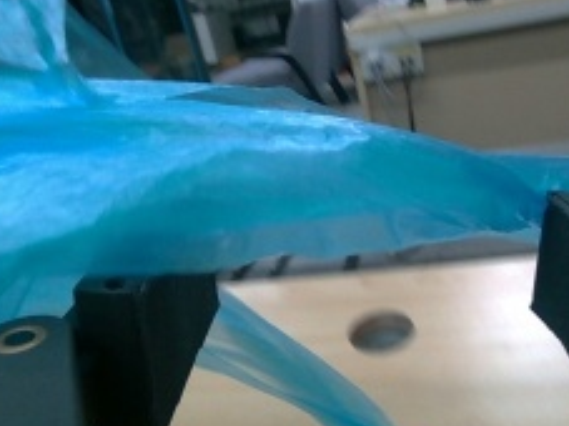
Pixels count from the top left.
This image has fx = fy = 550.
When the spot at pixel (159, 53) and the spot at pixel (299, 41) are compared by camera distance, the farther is the spot at pixel (299, 41).
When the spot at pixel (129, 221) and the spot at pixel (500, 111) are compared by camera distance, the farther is the spot at pixel (500, 111).
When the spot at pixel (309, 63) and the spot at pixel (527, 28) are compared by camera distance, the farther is the spot at pixel (309, 63).
